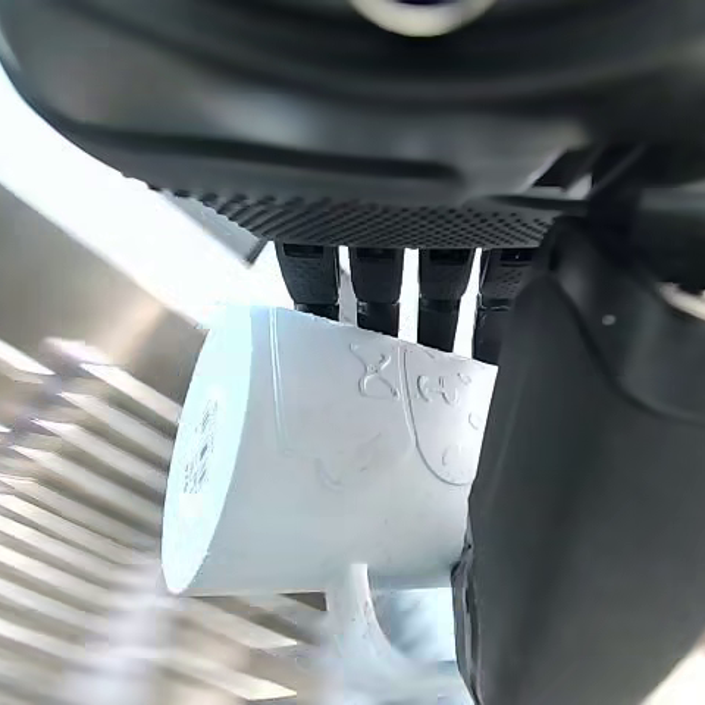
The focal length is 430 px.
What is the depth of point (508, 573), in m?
0.062
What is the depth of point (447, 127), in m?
0.044
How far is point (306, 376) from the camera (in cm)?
8.6
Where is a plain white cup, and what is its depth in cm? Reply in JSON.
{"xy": [329, 439], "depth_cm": 8.4}
